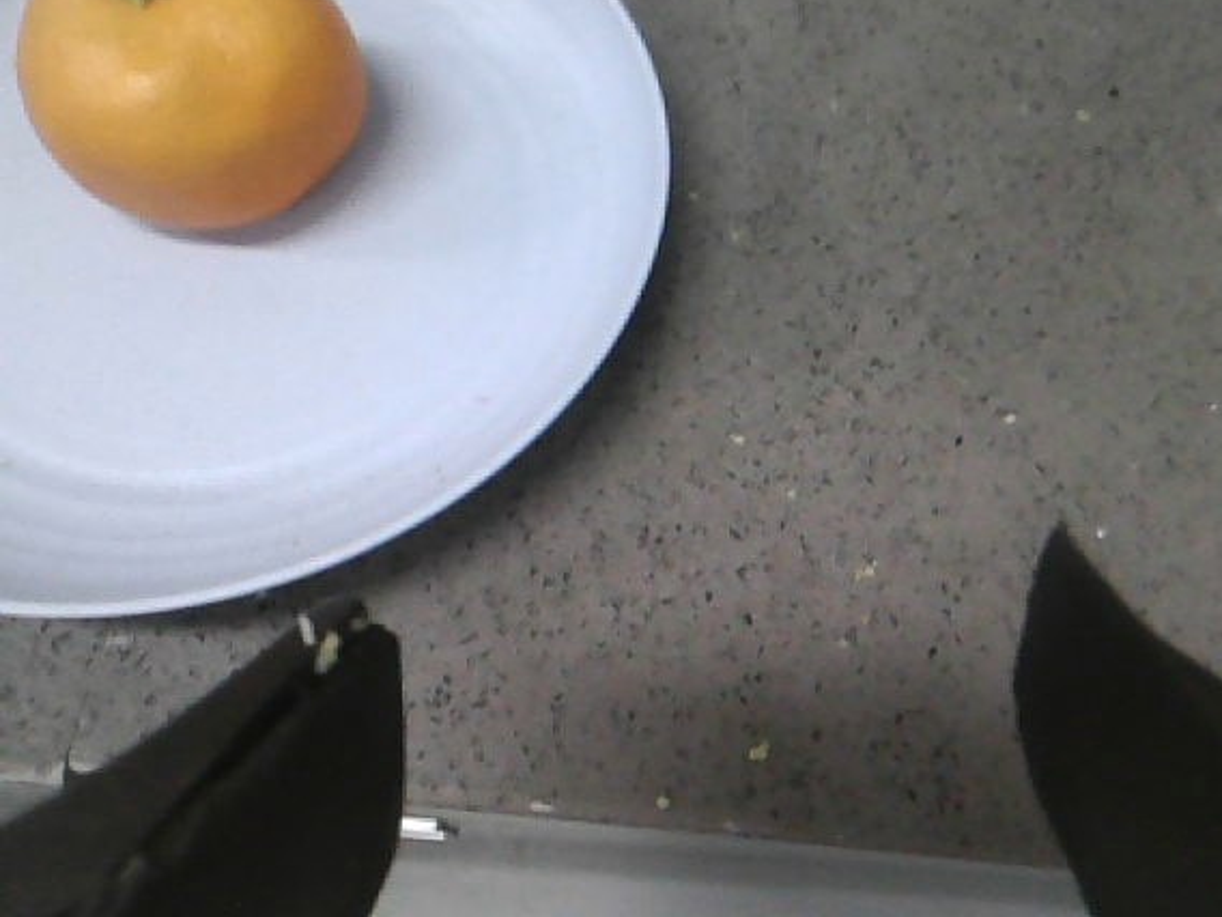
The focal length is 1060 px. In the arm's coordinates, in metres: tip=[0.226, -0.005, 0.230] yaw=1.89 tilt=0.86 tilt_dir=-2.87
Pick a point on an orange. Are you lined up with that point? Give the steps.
Orange: at (194, 82)
Going straight down, the gripper lands at: (677, 807)
Gap right in the image ≈ -0.103 m
Gap up in the image ≈ 0.136 m
Image right, in the arm's axes = (cos(yaw), sin(yaw)) = (cos(1.89), sin(1.89)) = (-0.314, 0.949)
Image up, in the arm's axes = (-sin(yaw), cos(yaw)) = (-0.949, -0.314)
Move = gap right * image right + gap up * image up = -0.103 * (-0.314, 0.949) + 0.136 * (-0.949, -0.314) = (-0.097, -0.140) m
Target = tip + move = (0.226, -0.005) + (-0.097, -0.140) = (0.129, -0.145) m
Length of the move = sqrt((-0.097)^2 + (-0.140)^2) = 0.170 m
Lined up (within 0.02 m)? 0.170 >= 0.02, so no
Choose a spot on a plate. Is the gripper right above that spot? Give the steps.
Plate: at (237, 410)
Going straight down, the gripper lands at: (677, 807)
Gap right in the image ≈ -0.103 m
Gap up in the image ≈ 0.087 m
Image right, in the arm's axes = (cos(yaw), sin(yaw)) = (cos(1.89), sin(1.89)) = (-0.314, 0.949)
Image up, in the arm's axes = (-sin(yaw), cos(yaw)) = (-0.949, -0.314)
Move = gap right * image right + gap up * image up = -0.103 * (-0.314, 0.949) + 0.087 * (-0.949, -0.314) = (-0.050, -0.125) m
Target = tip + move = (0.226, -0.005) + (-0.050, -0.125) = (0.176, -0.130) m
Length of the move = sqrt((-0.050)^2 + (-0.125)^2) = 0.135 m
Lined up (within 0.02 m)? 0.135 >= 0.02, so no
